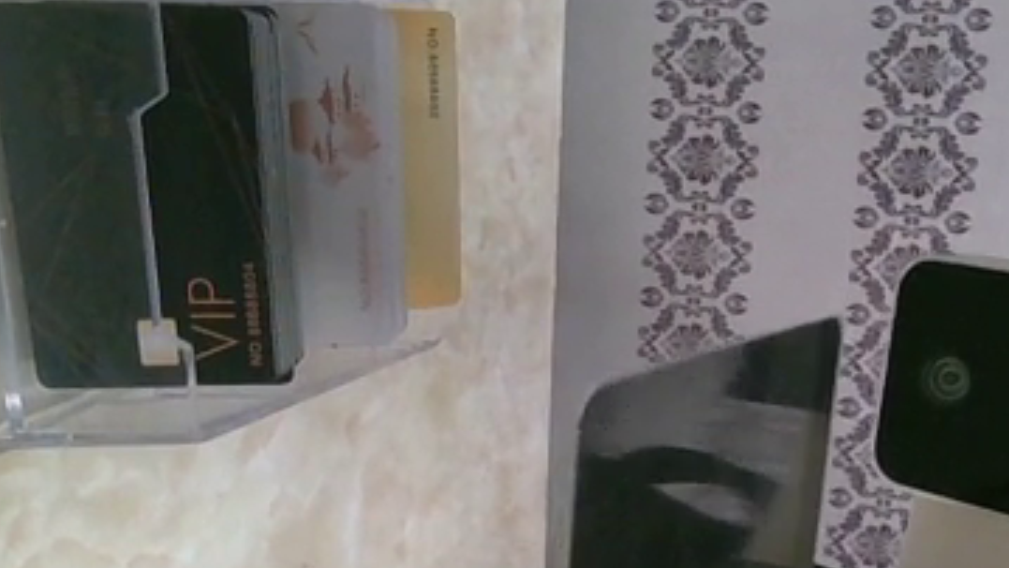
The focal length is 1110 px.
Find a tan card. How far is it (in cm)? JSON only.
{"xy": [428, 161], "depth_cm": 31.6}
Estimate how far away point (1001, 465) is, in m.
0.19
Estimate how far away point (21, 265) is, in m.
0.25
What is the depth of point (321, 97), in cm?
27.4
